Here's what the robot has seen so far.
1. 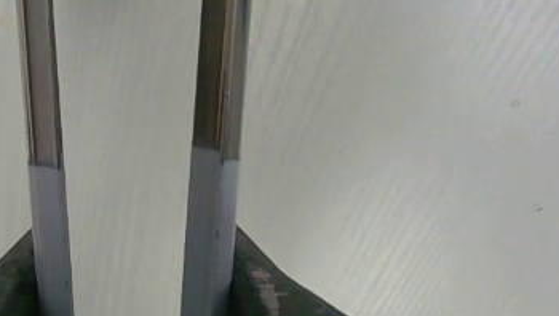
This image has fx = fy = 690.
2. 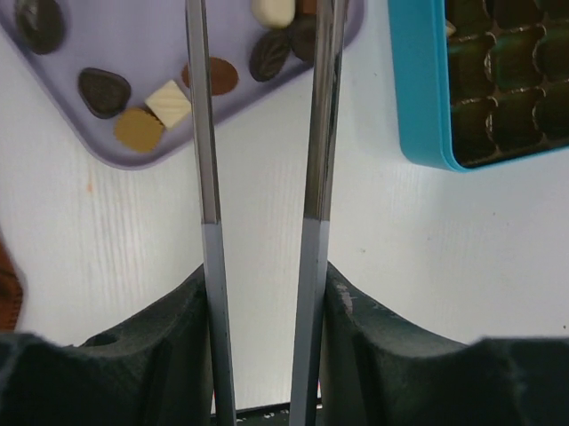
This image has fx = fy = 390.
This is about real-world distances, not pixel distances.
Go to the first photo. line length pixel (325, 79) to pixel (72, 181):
87 millimeters
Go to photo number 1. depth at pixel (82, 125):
208 millimeters
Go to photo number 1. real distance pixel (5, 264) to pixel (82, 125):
105 millimeters
